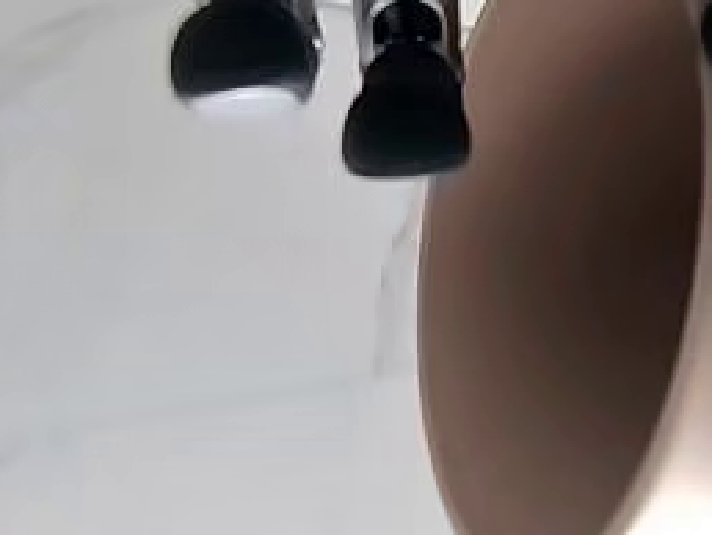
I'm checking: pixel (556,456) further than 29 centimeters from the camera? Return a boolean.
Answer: false
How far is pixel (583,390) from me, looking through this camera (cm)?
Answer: 15.6 centimeters
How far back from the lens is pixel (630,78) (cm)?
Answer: 13.9 centimeters
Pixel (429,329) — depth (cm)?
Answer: 17.1 centimeters
